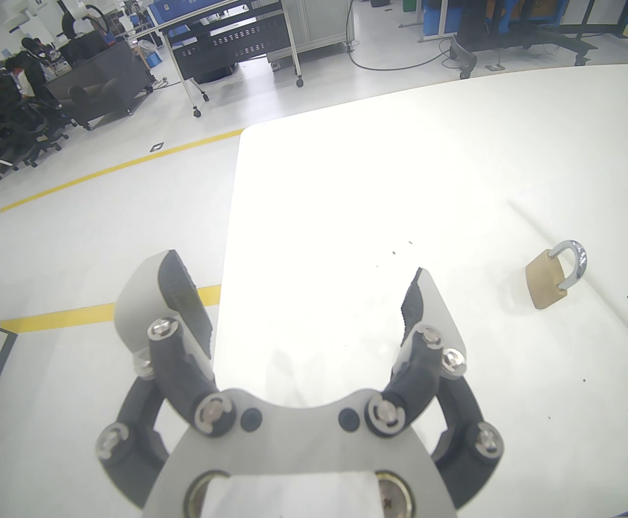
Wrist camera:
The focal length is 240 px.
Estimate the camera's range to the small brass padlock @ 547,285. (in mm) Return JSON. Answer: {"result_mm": 189}
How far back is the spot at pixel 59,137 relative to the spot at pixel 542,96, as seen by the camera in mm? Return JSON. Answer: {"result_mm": 2954}
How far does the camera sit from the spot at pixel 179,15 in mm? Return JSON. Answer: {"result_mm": 1858}
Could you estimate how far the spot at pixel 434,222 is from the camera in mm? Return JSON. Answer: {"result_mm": 273}
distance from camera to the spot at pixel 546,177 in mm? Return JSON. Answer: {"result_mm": 273}
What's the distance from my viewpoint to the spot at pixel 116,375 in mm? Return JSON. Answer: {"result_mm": 1061}
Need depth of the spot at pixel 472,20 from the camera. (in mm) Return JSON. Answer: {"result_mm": 1643}
